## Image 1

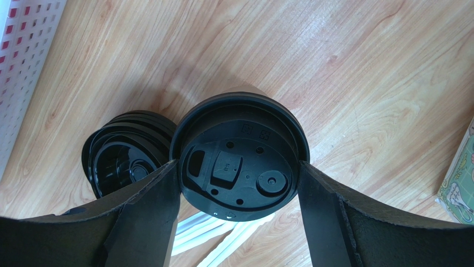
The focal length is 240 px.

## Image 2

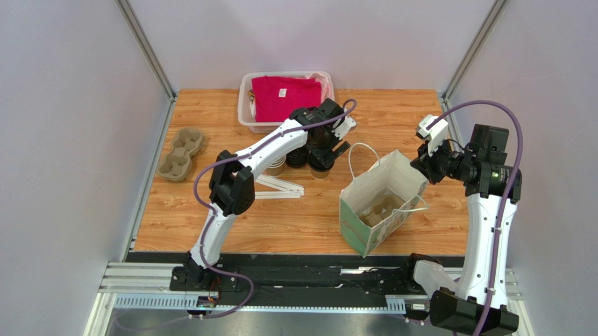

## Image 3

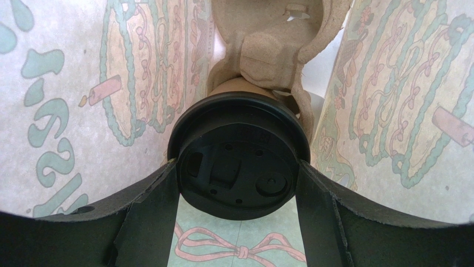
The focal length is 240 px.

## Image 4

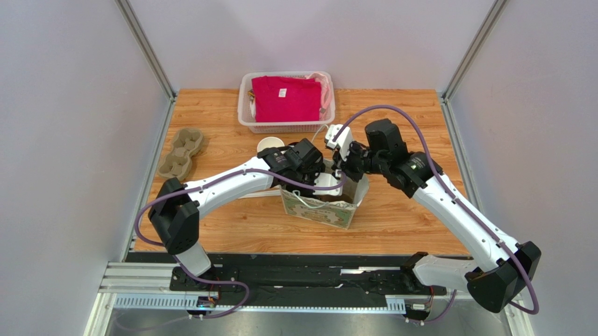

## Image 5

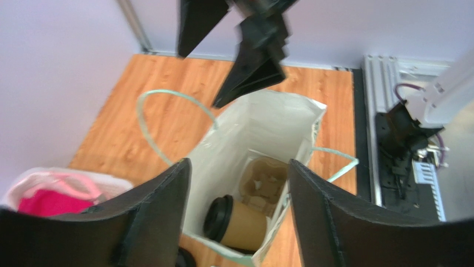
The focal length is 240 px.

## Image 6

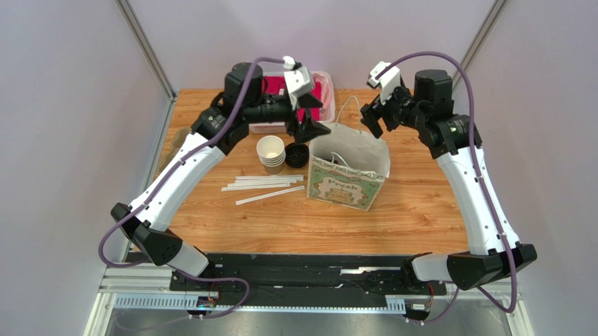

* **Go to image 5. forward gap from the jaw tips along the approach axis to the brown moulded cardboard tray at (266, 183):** 16.3 cm.
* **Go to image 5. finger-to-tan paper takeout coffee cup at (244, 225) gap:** 26.8 cm.
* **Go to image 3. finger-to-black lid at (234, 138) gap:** 2.8 cm.
